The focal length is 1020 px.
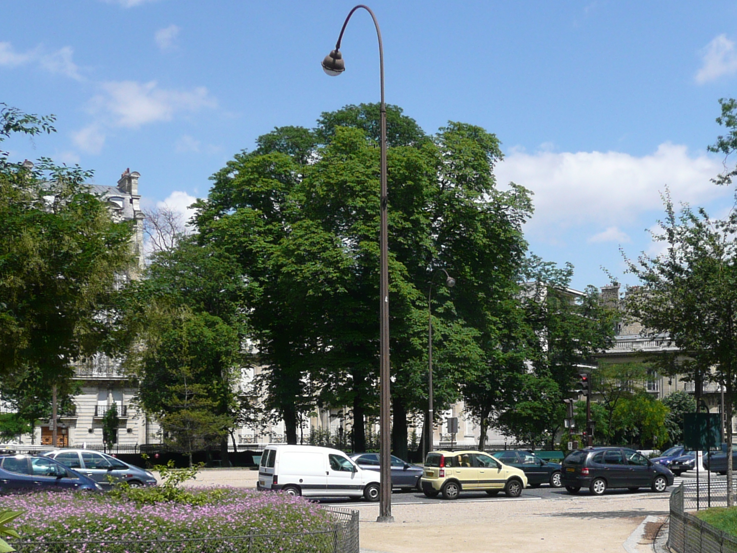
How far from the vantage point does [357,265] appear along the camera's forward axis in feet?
136

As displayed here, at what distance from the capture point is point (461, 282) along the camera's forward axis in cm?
4417

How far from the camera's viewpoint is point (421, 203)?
4200cm

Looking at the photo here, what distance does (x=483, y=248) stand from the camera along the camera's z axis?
143ft

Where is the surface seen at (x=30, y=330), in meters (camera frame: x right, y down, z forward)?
(-6.48, 1.08, 20.38)

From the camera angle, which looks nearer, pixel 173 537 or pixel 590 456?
pixel 173 537

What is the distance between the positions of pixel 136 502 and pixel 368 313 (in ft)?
88.2

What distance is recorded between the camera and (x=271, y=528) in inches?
531

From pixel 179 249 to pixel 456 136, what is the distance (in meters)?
18.0

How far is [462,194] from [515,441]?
34.2 metres

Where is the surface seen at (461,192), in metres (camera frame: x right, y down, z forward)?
(3.91, -3.47, 42.88)

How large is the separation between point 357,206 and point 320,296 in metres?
3.88

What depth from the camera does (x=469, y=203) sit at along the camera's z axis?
42.8m

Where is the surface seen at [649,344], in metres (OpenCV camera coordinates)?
(8.17, 1.94, 29.17)

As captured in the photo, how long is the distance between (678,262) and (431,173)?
54.9ft

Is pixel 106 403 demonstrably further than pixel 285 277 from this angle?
Yes

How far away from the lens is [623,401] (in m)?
65.8

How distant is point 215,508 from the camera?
46.1 ft

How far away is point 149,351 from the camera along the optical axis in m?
24.1

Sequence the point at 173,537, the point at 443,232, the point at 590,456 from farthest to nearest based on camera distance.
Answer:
the point at 443,232 > the point at 590,456 > the point at 173,537

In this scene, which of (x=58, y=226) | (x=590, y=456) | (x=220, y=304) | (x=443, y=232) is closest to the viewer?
(x=58, y=226)

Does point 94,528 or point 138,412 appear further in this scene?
point 138,412

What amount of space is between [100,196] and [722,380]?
52.2ft
